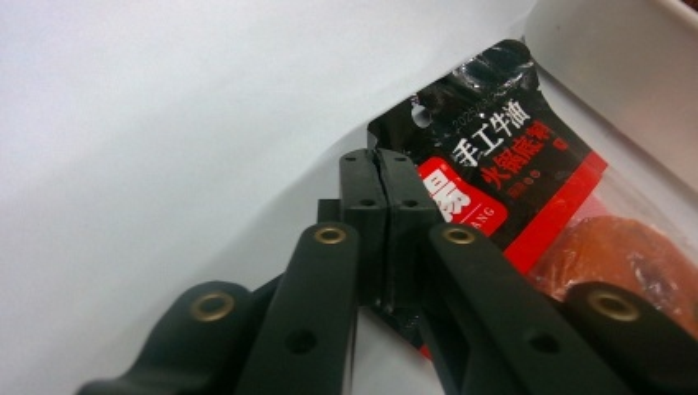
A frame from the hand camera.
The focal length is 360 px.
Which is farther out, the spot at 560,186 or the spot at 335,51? The spot at 335,51, by depth.
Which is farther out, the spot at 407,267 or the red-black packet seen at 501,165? The red-black packet seen at 501,165, by depth.
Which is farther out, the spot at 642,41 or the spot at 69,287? The spot at 642,41, by depth.
